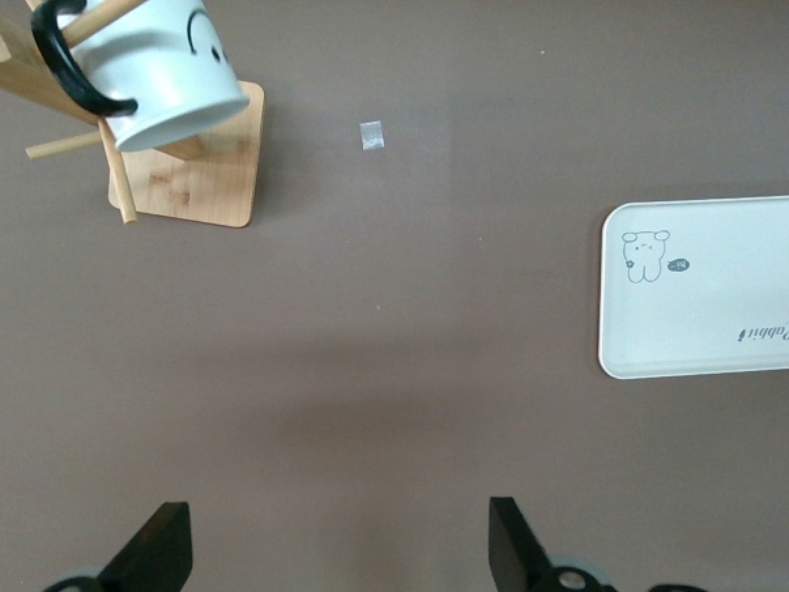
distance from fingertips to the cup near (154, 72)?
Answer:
10.7 in
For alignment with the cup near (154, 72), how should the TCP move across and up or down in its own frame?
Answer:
left 4.7 in; up 7.7 in
